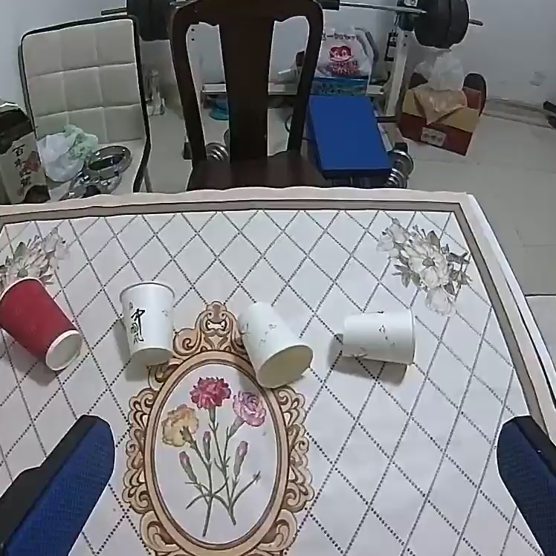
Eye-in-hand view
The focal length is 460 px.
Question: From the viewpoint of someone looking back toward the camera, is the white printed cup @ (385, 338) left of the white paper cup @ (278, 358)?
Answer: yes

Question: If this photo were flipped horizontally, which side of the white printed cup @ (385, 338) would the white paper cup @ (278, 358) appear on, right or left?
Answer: right

